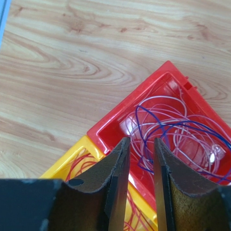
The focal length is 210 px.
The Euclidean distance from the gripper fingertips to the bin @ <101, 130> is 8.8 centimetres.
